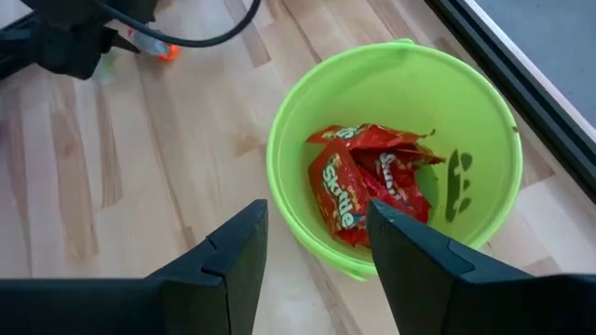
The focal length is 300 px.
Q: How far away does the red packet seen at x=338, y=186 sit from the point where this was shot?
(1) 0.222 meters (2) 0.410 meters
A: (1)
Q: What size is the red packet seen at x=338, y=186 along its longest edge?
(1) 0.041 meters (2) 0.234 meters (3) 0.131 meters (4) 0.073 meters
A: (4)
